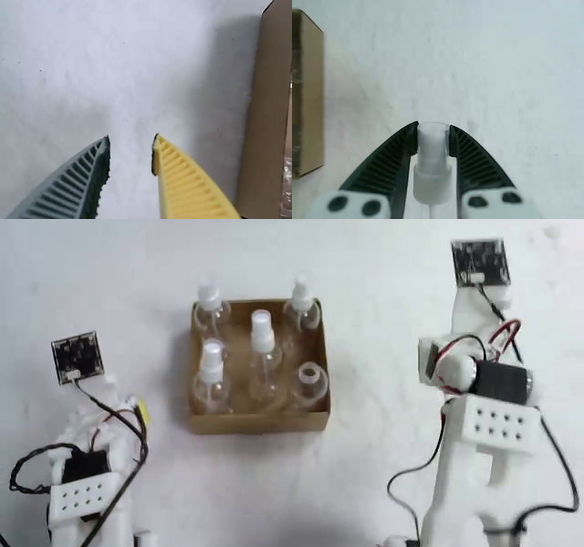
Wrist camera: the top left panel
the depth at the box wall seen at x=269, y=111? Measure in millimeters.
152 mm.
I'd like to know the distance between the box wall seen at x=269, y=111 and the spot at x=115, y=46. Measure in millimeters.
108 mm.
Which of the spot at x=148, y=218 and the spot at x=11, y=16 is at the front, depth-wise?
The spot at x=148, y=218.
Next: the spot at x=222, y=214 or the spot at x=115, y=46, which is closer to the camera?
The spot at x=222, y=214.
